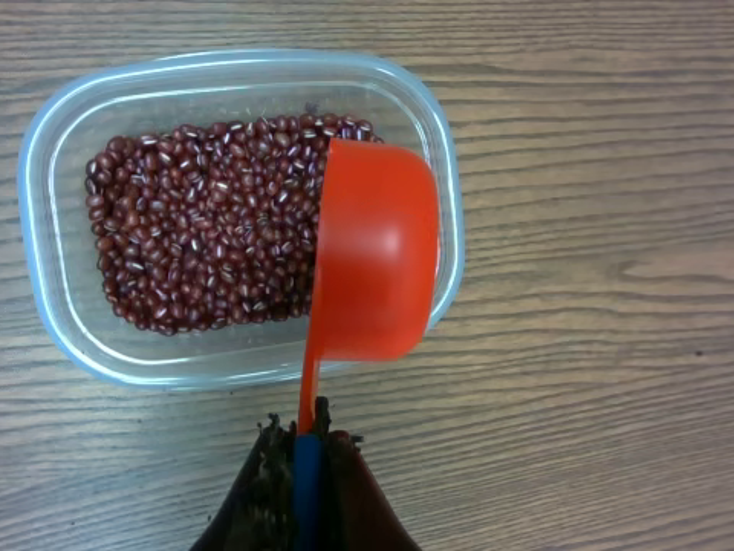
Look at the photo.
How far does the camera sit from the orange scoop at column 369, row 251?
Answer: I'd estimate 12.0 centimetres.
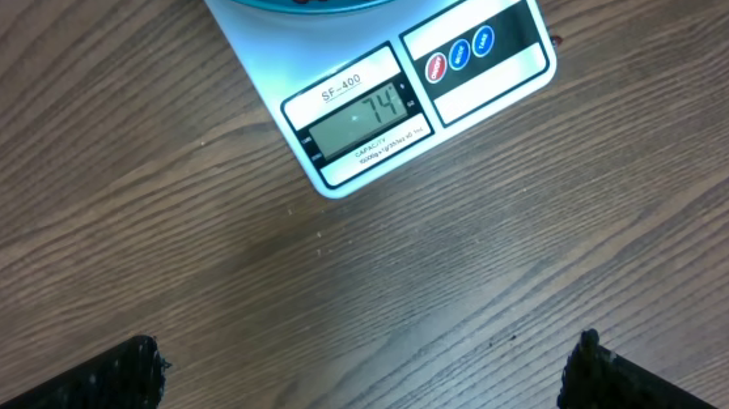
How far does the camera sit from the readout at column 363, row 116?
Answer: I'd estimate 23.5 centimetres.
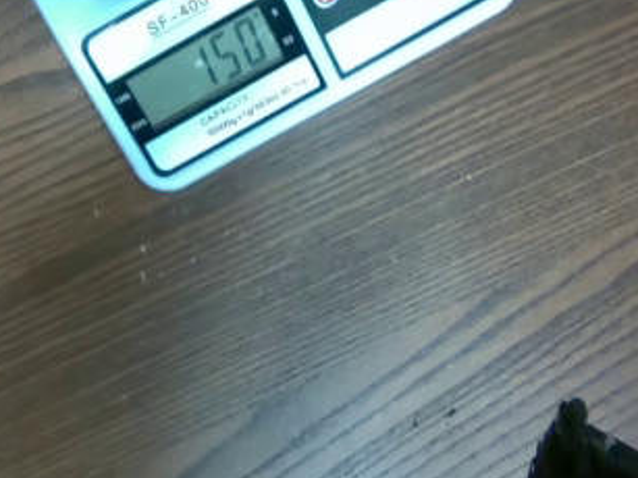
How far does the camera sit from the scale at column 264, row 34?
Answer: I'd estimate 23.1 centimetres.
